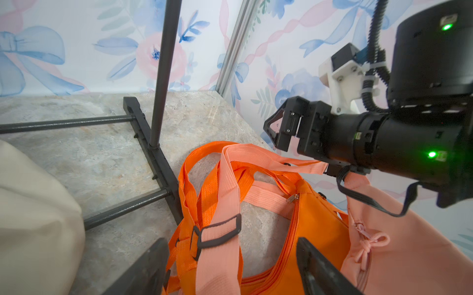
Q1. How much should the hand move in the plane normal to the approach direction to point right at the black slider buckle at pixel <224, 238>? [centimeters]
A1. To center the black slider buckle at pixel <224, 238> on the tool axis, the gripper moves 0.9 cm left and 5.6 cm down.

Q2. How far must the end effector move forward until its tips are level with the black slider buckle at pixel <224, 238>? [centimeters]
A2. The black slider buckle at pixel <224, 238> is 4.5 cm ahead.

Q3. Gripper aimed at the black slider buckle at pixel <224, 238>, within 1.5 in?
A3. no

